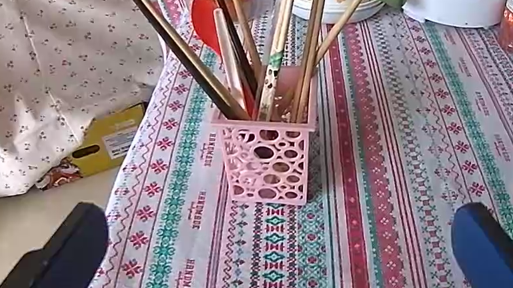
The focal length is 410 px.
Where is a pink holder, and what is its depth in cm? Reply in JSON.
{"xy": [264, 157], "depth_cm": 31.9}
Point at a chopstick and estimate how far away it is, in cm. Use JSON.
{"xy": [161, 25], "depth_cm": 27.2}
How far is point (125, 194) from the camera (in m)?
0.36
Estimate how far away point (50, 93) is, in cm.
66.4
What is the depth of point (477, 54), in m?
0.52
